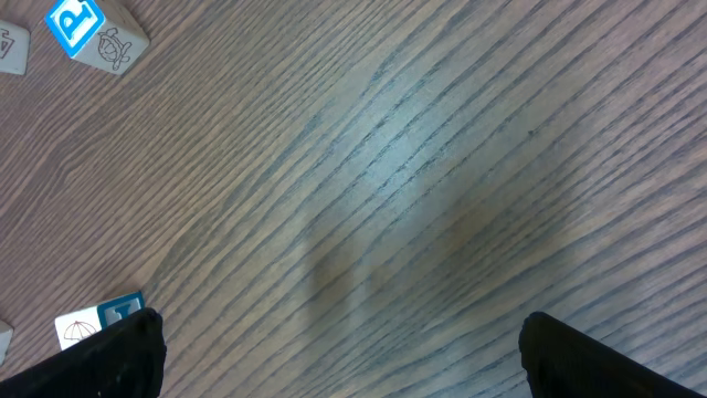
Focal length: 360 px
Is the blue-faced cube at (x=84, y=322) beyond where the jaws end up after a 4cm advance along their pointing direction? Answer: Yes.
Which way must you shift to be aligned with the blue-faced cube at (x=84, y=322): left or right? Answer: left
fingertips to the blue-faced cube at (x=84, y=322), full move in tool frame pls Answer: 14.5cm left; 7.1cm down; 7.4cm forward.
